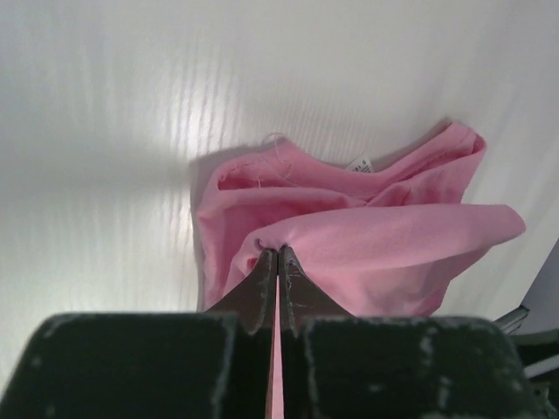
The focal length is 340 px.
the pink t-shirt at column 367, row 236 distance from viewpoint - 17.7 centimetres
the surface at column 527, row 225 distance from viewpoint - 45.6 centimetres
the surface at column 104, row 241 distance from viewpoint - 14.1 centimetres
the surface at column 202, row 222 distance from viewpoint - 15.8 centimetres
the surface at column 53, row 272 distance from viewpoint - 13.6 centimetres
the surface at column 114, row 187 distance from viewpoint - 13.3 centimetres
